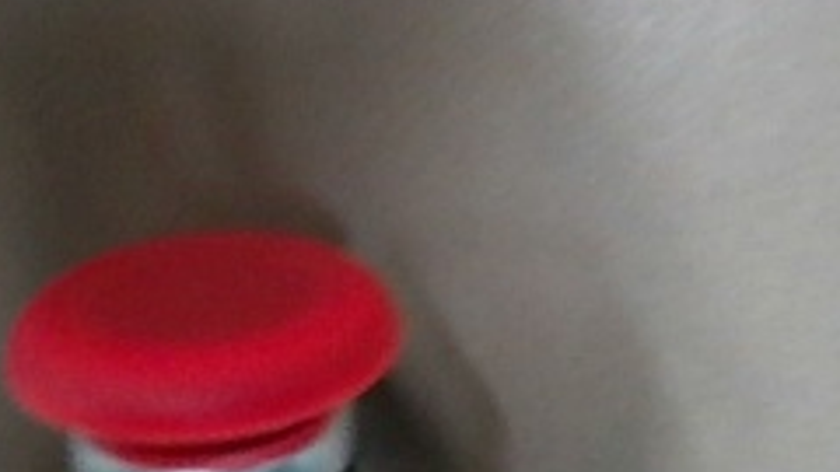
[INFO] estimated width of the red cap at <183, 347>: 3.8 cm
